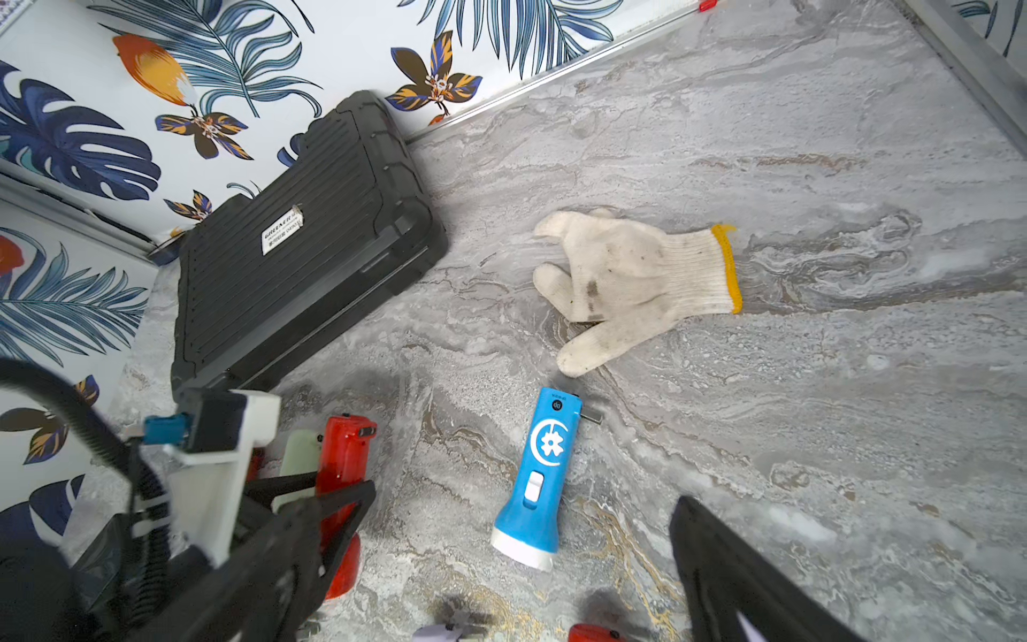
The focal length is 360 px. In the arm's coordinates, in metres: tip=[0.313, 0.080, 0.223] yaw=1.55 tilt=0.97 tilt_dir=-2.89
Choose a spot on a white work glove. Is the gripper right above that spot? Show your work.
White work glove: pixel (647, 277)
Spot straight below the gripper: (603, 509)
Gap right in the picture ≈ 0.059 m
Gap up in the picture ≈ 0.169 m
Picture right, in the arm's axes = (cos(yaw), sin(yaw)) = (cos(1.55), sin(1.55)) = (0.021, 1.000)
Picture up, in the arm's axes = (-sin(yaw), cos(yaw)) = (-1.000, 0.021)
Move = gap right * picture right + gap up * picture up = 0.059 * (0.021, 1.000) + 0.169 * (-1.000, 0.021) = (-0.168, 0.063) m
Target = tip + move = (0.313, 0.080) + (-0.168, 0.063) = (0.145, 0.143) m
Length of the move = sqrt((-0.168)^2 + 0.063^2) = 0.179 m
Lined up (within 0.02 m)? 0.179 >= 0.02, so no
